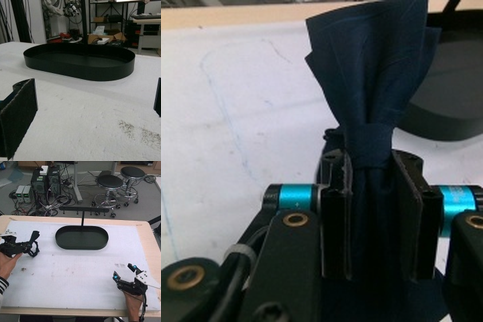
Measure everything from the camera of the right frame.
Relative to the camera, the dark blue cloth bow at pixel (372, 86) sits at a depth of 0.090 metres.
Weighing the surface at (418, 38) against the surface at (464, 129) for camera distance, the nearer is the surface at (418, 38).
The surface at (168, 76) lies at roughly 0.243 metres from the camera.
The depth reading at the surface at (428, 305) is 0.076 metres.
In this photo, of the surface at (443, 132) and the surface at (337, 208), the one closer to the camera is the surface at (337, 208).
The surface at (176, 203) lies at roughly 0.181 metres from the camera.
